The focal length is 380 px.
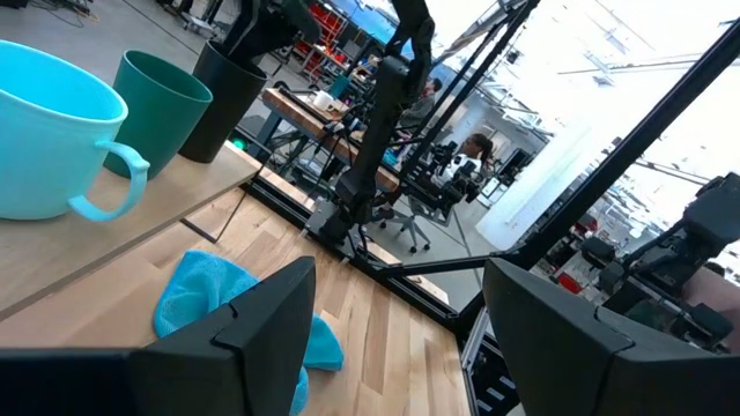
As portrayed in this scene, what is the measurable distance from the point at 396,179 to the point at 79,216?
163.5cm

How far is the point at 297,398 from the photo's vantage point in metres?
0.421

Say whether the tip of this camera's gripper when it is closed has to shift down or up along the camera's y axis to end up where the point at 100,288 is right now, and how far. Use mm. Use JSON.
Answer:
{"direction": "down", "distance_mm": 67}

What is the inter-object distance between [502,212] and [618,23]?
8.511 feet

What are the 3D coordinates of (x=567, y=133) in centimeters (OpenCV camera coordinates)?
(254.0, -101.4, 486.1)

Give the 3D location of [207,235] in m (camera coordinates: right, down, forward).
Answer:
(-0.267, 0.039, 0.605)

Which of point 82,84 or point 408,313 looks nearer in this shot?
point 82,84

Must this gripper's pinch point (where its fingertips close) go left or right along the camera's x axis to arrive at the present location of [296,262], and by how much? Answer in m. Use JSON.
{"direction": "left", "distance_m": 0.031}

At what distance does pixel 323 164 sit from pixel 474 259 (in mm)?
2299

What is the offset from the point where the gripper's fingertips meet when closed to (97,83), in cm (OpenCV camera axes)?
(-21.3, -11.3, 16.3)

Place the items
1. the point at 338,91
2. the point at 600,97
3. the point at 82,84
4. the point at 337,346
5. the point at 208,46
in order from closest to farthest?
the point at 82,84 < the point at 208,46 < the point at 337,346 < the point at 338,91 < the point at 600,97

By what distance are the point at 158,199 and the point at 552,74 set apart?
221.08 inches

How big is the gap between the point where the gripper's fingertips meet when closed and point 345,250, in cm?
71.5

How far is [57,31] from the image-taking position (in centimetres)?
283.1

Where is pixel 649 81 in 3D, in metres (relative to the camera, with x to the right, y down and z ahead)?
(3.229, -1.513, 4.321)

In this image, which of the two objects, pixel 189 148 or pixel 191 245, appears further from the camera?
pixel 191 245

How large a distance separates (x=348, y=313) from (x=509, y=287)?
60.9 centimetres

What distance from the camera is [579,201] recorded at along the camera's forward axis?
0.727 meters

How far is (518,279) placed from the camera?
88 mm

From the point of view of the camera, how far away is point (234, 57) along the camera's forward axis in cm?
44.0

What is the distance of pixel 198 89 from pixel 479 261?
633mm

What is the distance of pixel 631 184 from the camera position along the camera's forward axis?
16.447 ft

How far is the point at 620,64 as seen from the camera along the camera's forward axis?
444.4cm

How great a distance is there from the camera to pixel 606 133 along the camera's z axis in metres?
4.633

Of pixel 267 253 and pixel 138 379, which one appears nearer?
pixel 138 379

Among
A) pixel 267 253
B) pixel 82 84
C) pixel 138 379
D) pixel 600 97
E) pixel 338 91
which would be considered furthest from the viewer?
pixel 600 97

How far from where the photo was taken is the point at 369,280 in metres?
0.824
